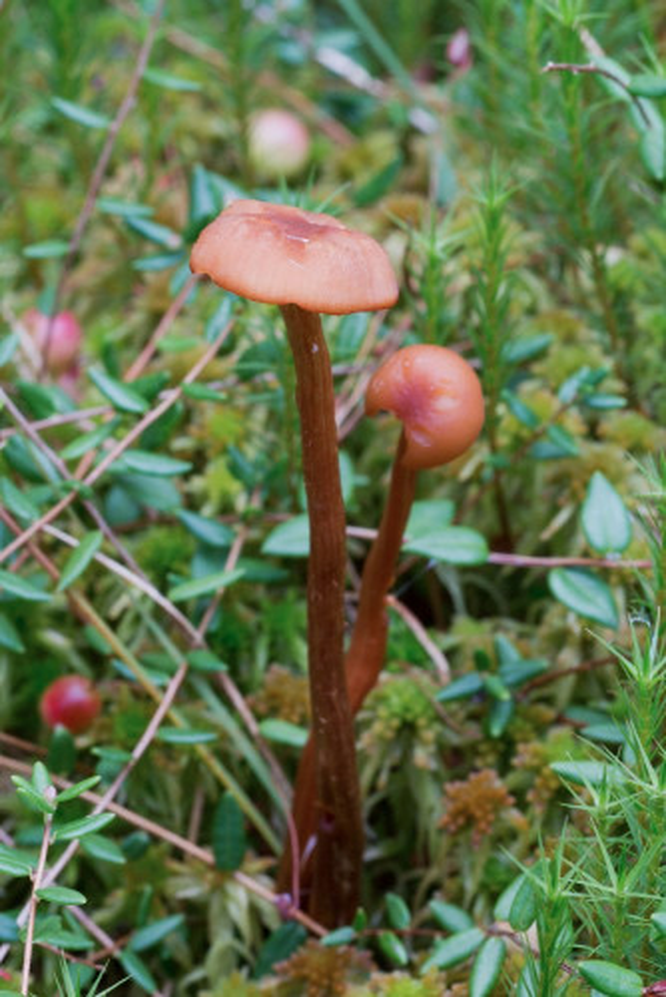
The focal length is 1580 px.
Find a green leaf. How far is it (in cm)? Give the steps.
Pixel: (451, 547)
Edge pixels: (405, 545), (487, 547)
Apparent size = √((487 - 405)² + (547 - 545)²) = 82 px
True size ≈ 1.3 cm
Depth = focal length × true size / apparent size = 1580 × 1.3 / 82 = 25.0 cm
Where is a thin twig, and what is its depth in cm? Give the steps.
Pixel: (531, 559)
Edge pixels: (347, 535), (651, 567)
Apparent size = √((651 - 347)² + (567 - 535)²) = 306 px
True size ≈ 4.9 cm
Depth = focal length × true size / apparent size = 1580 × 4.9 / 306 = 25.3 cm
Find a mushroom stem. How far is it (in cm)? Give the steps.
Pixel: (330, 635)
Edge pixels: (306, 312), (341, 922)
Apparent size = √((341 - 306)² + (922 - 312)²) = 611 px
True size ≈ 8.4 cm
Depth = focal length × true size / apparent size = 1580 × 8.4 / 611 = 21.7 cm
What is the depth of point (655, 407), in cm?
28.9
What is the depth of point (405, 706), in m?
0.258
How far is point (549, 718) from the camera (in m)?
0.254
